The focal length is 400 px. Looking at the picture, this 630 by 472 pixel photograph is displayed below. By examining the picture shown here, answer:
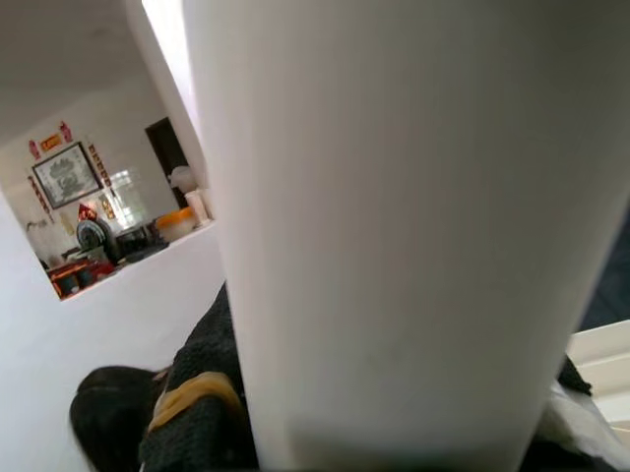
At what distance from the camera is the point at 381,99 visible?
0.136 feet

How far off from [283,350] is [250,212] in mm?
20

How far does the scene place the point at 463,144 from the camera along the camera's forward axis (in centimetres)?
4.2

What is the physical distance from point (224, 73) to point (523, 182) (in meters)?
0.04

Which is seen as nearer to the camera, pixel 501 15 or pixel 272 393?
pixel 501 15

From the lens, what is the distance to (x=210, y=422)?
0.196 ft

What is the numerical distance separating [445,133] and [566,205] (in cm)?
1.8

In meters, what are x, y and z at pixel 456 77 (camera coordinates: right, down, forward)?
(0.015, -0.016, 0.040)

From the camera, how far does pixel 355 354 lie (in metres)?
0.05

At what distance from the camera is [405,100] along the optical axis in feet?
0.14

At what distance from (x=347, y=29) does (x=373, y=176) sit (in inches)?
0.60

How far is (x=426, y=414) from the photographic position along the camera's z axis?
55 mm

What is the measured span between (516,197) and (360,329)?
0.03m

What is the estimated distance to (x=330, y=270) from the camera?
0.161 ft

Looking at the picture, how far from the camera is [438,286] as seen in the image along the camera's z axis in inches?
1.90

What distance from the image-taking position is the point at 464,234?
46mm

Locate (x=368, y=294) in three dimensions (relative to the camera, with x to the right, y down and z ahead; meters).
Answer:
(0.007, 0.008, 0.050)

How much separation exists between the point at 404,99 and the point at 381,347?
0.03m

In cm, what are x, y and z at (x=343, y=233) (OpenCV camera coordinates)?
(0.3, 0.0, 4.7)
